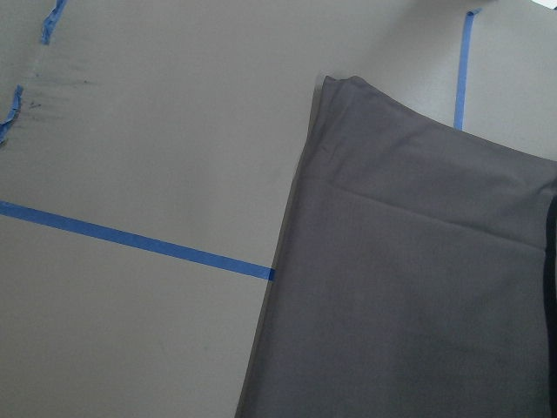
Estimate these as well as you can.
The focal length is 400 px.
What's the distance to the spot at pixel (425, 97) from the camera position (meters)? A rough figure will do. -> about 0.42 meters
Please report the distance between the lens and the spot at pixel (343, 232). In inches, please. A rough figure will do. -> about 14 inches
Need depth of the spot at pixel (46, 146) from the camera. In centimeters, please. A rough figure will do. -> about 33 centimeters
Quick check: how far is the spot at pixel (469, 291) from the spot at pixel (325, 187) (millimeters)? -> about 164 millimeters
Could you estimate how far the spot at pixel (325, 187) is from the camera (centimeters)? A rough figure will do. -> about 37 centimeters
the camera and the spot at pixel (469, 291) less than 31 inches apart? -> yes
